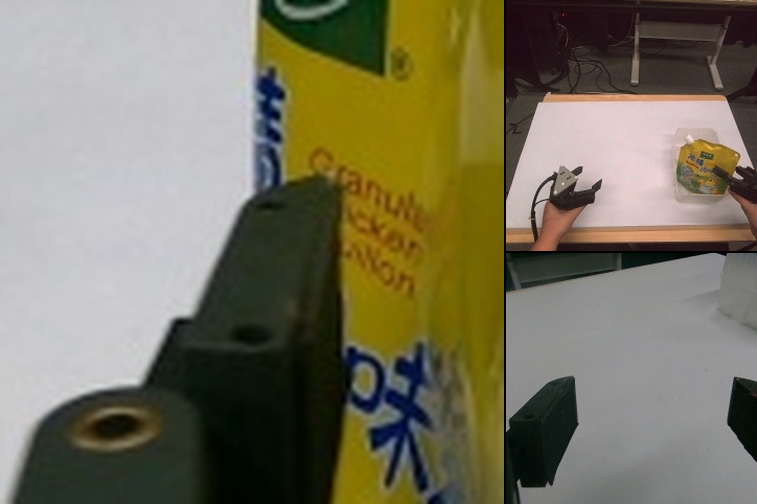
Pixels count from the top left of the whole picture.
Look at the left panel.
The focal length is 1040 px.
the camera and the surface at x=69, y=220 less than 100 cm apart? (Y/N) Y
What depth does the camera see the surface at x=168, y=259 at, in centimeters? Roughly 38.4 cm
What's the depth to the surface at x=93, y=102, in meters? Roughly 0.516 m
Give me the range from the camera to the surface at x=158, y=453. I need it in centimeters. Roughly 6.9 cm
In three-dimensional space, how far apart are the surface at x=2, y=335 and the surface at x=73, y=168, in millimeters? Roughly 111 mm
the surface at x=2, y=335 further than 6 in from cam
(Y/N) Y
